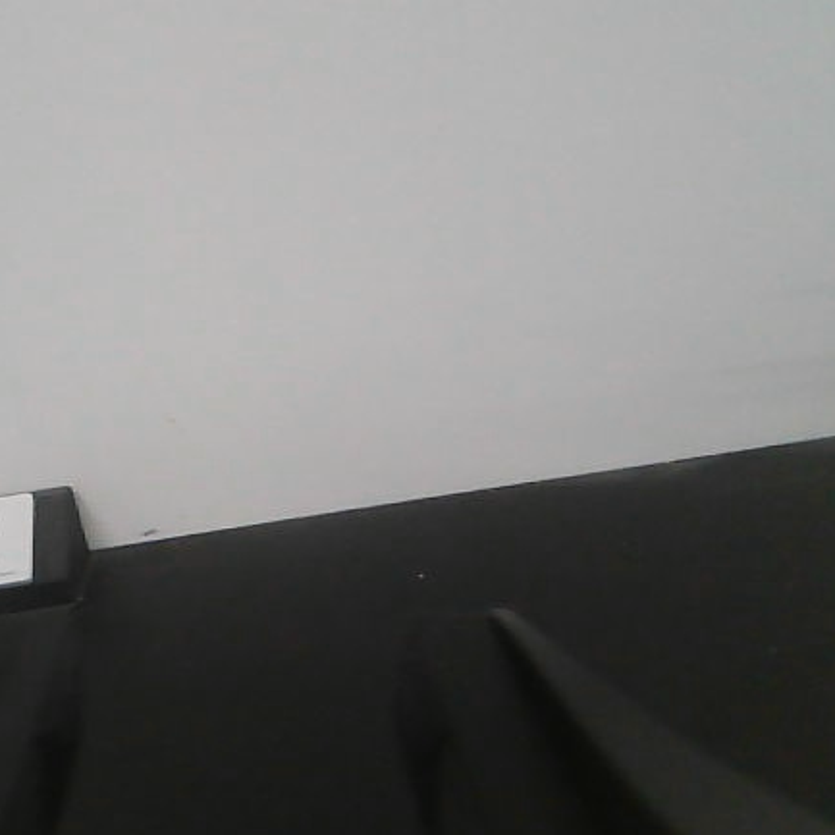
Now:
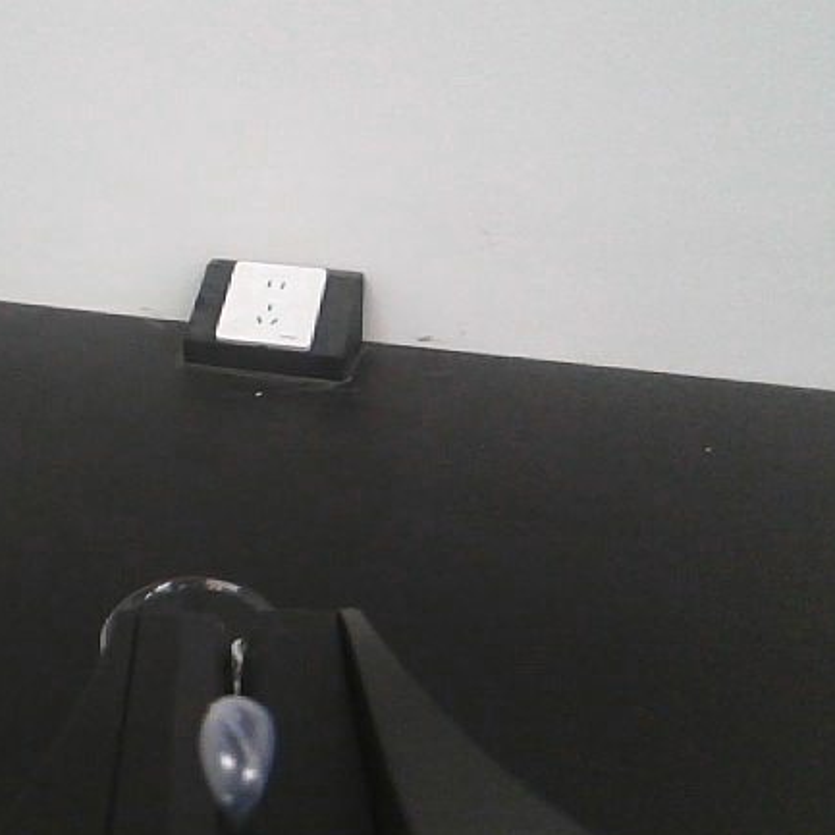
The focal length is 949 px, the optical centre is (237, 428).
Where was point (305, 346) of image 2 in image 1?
[27, 577]
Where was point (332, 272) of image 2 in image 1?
[38, 494]
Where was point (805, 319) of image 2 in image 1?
[470, 428]
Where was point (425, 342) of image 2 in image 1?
[150, 535]
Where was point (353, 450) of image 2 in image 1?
[93, 679]
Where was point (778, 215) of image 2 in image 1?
[416, 346]
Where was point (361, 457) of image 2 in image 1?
[102, 685]
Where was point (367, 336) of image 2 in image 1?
[93, 545]
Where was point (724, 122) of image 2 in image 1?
[344, 280]
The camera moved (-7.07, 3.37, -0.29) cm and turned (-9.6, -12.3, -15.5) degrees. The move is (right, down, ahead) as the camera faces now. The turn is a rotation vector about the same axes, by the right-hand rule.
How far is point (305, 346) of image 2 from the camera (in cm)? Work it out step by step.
Match in image 1: (27, 577)
Lens distortion: small
Corrected for the turn = (27, 577) rotated by (9.6, 12.3, 15.5) degrees = (223, 384)
Disparity in x = 223 − 305 = -82 px
Pixels from centre = 223 − 237 = -14 px
Depth = (focal length × move right − pixels from centre × move ahead) / disparity = (949 × (-7.07) − (-14) × (-0.29)) / (-82) = (-6709.43 − 4.06) / (-82) = -6713.49 / (-82) = 81.9 cm
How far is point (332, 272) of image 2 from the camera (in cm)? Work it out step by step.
Match in image 1: (38, 494)
Lens distortion: small
Corrected for the turn = (38, 494) rotated by (9.6, 12.3, 15.5) degrees = (253, 309)
Disparity in x = 253 − 332 = -79 px
Pixels from centre = 253 − 237 = 16 px
Depth = (focal length × move right − pixels from centre × move ahead) / disparity = (949 × (-7.07) − 16 × (-0.29)) / (-79) = (-6709.43 − (-4.64)) / (-79) = -6704.79 / (-79) = 84.9 cm
